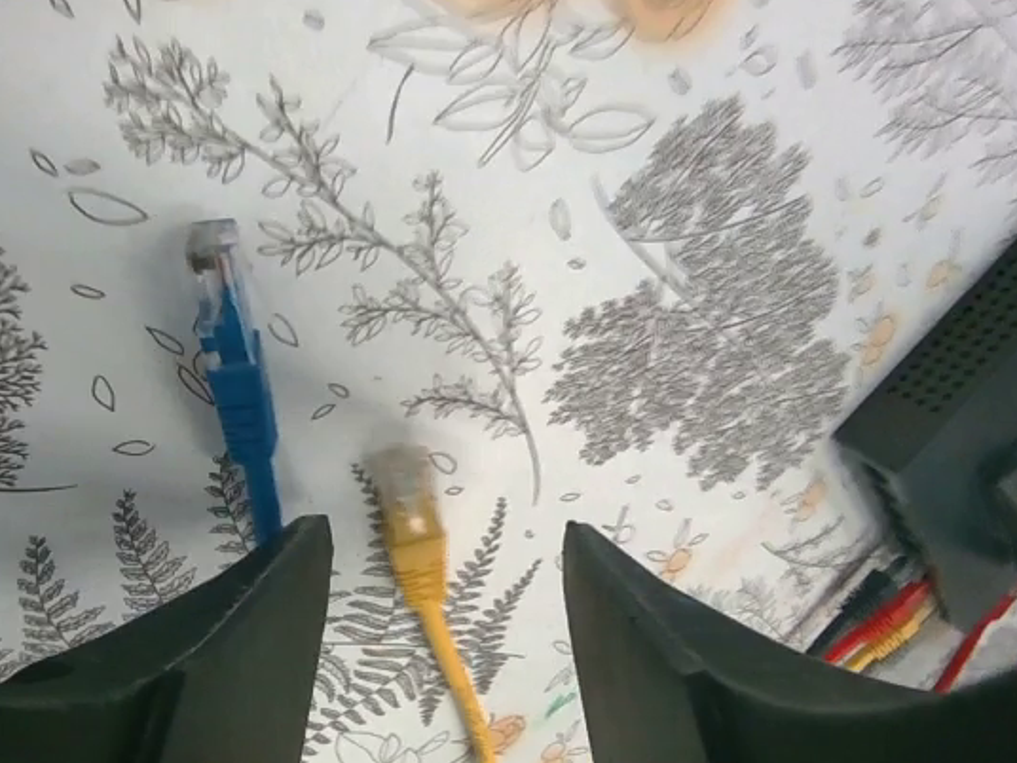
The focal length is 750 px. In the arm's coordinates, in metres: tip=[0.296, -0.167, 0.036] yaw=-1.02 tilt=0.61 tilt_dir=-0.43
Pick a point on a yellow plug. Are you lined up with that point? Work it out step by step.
Yellow plug: at (416, 541)
Where the gripper would land if lowered straight down: (387, 476)
Offset right in the image ~ 0.005 m
Offset up in the image ~ -0.017 m
Image right, in the arm's axes = (cos(yaw), sin(yaw)) = (cos(-1.02), sin(-1.02)) = (0.523, -0.852)
Image up, in the arm's axes = (-sin(yaw), cos(yaw)) = (0.852, 0.523)
Move = offset right * image right + offset up * image up = 0.005 * (0.523, -0.852) + (-0.017) * (0.852, 0.523) = (-0.012, -0.013) m
Target = tip + move = (0.296, -0.167) + (-0.012, -0.013) = (0.284, -0.180) m
Length of the move = sqrt((-0.012)**2 + (-0.013)**2) = 0.018 m
Lined up (within 0.02 m)? 0.018 < 0.02, so yes
